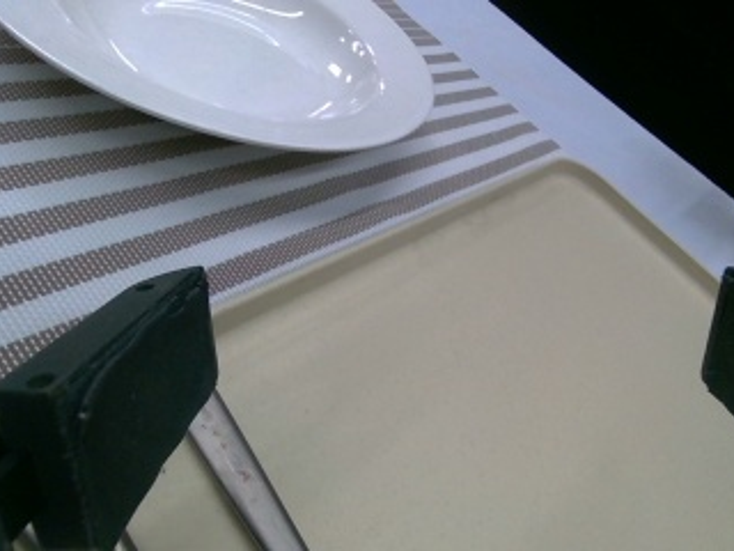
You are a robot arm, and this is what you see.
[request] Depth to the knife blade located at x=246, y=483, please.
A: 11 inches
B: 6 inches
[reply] B
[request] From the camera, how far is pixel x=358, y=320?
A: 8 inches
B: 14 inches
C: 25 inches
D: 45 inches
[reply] A
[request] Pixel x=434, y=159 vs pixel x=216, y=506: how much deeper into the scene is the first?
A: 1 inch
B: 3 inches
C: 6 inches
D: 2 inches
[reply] C
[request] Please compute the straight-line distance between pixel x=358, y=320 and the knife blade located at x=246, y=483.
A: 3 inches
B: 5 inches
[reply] A
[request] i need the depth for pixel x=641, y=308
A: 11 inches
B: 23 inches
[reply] A
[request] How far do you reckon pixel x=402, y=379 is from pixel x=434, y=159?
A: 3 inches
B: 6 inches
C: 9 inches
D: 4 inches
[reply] B
